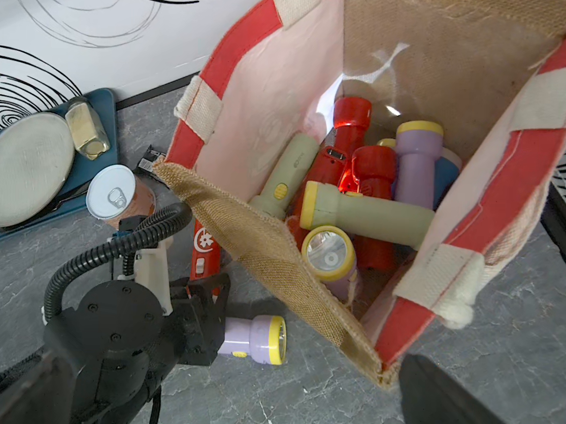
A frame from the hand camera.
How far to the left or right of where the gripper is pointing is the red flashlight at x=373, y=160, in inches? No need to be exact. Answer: 6 in right
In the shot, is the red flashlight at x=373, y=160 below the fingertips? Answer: no
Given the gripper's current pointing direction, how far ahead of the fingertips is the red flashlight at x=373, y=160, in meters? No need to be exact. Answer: 0.27 m
